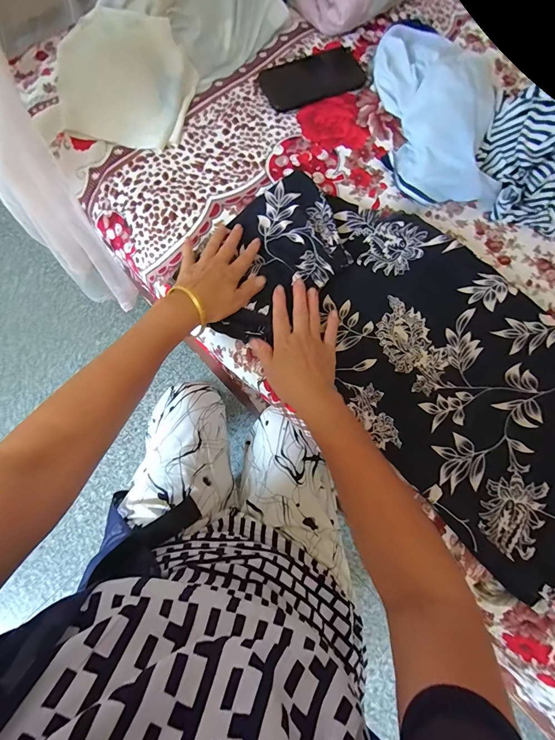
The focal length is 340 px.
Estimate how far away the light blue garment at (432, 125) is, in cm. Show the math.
Opposite edges: (429, 32), (438, 203)
True size ≈ 25.6 cm
Apparent size = √((438 − 429)² + (203 − 32)²) = 171 px
Distance = focal length × true size ÷ apparent size = 340 × 25.6 ÷ 171 = 50.9 cm
